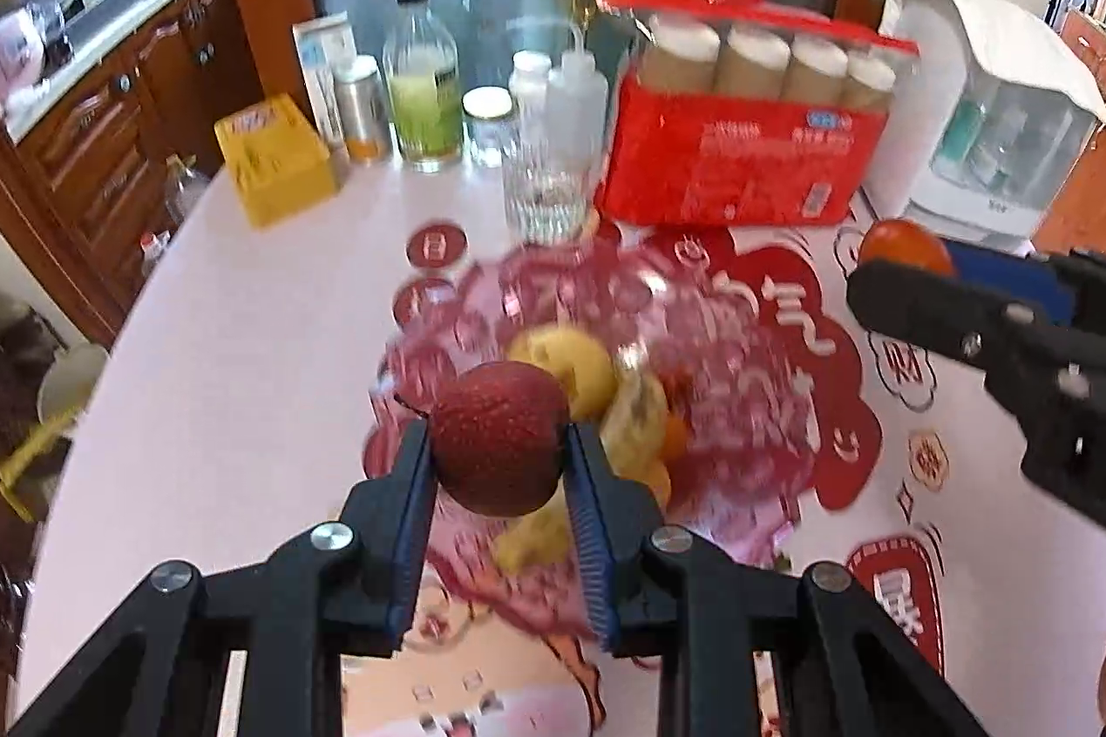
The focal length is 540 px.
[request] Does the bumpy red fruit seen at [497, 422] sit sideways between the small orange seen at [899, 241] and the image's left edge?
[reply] yes
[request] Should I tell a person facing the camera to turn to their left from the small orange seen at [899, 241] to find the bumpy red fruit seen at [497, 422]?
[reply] no
